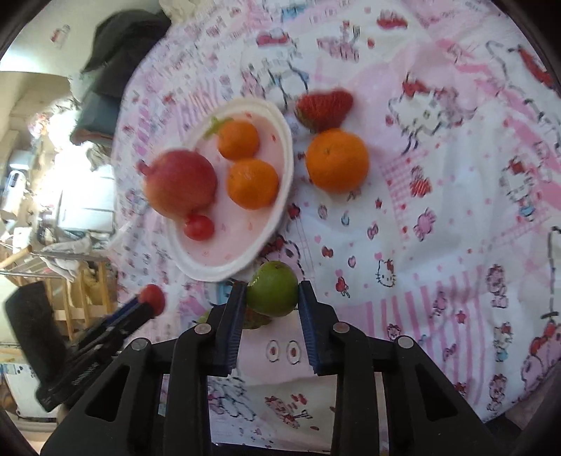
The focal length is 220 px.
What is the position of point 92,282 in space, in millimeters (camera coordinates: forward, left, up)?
(1420, 1635, -449)

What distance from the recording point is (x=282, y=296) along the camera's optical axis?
0.107 m

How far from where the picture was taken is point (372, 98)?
128 mm

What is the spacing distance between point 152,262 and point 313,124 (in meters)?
0.294

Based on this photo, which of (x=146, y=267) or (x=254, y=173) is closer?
(x=254, y=173)

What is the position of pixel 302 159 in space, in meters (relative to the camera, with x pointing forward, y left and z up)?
(0.167, -0.024, 0.060)

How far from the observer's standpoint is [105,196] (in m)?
2.034

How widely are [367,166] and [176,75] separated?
0.447 metres

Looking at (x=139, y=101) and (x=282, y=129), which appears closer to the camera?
(x=282, y=129)

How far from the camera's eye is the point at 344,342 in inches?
2.70

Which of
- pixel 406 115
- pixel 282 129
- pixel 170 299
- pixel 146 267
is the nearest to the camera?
pixel 406 115

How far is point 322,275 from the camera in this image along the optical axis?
148 millimetres

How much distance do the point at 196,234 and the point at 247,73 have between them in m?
0.192

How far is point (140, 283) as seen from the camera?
0.985 feet

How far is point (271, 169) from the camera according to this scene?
6.61 inches

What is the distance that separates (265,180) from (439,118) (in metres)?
0.139

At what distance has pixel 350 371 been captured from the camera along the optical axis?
0.178 feet

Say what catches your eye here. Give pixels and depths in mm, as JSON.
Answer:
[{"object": "tablecloth", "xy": [456, 210], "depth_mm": 90}, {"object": "green fruit", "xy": [273, 293], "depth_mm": 106}, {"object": "strawberry", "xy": [324, 107], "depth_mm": 133}]
